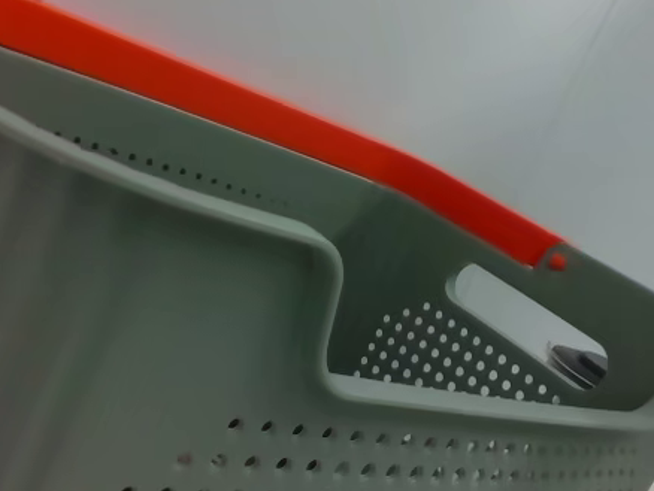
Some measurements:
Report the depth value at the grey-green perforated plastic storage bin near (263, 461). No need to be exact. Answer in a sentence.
The distance between the lens and the grey-green perforated plastic storage bin near (263, 461) is 23 cm.

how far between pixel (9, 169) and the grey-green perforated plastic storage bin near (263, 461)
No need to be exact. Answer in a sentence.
The grey-green perforated plastic storage bin near (263, 461) lies at a distance from pixel (9, 169) of about 10 cm.

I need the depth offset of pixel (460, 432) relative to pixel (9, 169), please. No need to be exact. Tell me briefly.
The range offset of pixel (460, 432) beyond pixel (9, 169) is 9 cm.

